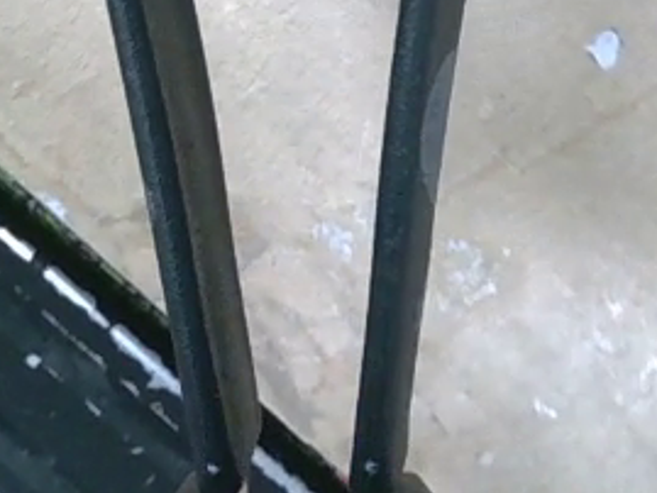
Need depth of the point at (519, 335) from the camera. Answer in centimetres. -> I'd estimate 19.7 cm.
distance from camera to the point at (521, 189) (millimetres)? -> That's 188 mm.
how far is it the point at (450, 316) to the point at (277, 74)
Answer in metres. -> I get 0.055 m.
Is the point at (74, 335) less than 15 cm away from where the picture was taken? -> No.
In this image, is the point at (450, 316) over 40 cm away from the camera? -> No.
